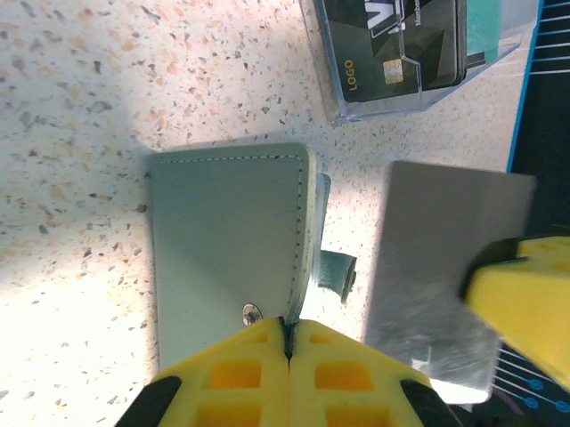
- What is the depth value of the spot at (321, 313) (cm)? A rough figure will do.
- roughly 22 centimetres
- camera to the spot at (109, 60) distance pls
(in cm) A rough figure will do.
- roughly 11 centimetres
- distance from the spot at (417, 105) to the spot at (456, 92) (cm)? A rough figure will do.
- roughly 18 centimetres
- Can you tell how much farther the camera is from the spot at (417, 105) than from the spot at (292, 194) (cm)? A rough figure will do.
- roughly 9 centimetres
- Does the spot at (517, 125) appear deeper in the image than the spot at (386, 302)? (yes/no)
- yes
